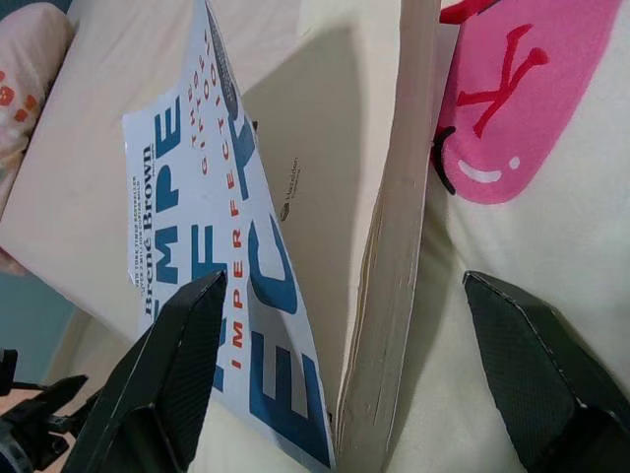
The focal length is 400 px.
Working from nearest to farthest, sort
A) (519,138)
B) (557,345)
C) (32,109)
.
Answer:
(557,345), (519,138), (32,109)

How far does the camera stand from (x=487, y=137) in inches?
4.44

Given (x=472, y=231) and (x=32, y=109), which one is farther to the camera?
(x=32, y=109)

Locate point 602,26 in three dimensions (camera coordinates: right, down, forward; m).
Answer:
(0.066, -0.048, 0.093)

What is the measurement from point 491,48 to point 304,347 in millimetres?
100

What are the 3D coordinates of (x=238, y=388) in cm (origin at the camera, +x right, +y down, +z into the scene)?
(-2.5, 4.9, 12.5)

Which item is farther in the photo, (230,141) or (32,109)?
(32,109)

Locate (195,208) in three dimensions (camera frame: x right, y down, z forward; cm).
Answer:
(-5.1, -1.0, 16.9)

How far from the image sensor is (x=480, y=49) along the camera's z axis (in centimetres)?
12.0

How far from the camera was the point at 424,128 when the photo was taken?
10.2 cm

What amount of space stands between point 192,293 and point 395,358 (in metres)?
0.05

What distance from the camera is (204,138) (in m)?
0.16

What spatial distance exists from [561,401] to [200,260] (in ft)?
0.42

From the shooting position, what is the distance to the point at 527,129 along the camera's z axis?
10.4 centimetres

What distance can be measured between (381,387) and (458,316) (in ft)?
0.11

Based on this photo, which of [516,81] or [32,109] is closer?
[516,81]

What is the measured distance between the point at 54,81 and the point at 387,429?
1115 mm

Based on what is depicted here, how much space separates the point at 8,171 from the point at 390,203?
1.04m

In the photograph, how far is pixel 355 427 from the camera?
9.3cm

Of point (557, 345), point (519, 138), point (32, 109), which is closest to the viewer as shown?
point (557, 345)

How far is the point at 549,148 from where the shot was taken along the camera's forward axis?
3.86 inches

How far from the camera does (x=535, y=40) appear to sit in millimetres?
106

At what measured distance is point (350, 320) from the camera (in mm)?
98
